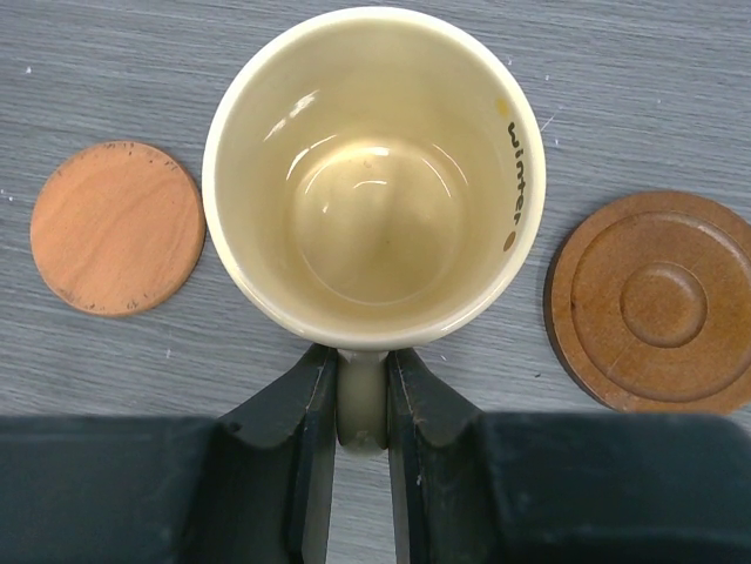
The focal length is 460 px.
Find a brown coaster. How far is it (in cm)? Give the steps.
Position in the image: (119, 226)
Edges: (96, 146), (137, 312)
Apparent span = √((137 - 96)² + (312 - 146)²) = 171 px
Physical span ≈ 8.9 cm
Depth = focal length × physical span / apparent span = 460 × 8.9 / 171 = 23.9 cm
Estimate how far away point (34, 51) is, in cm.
25.0
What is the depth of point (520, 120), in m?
0.102
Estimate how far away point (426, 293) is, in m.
0.134
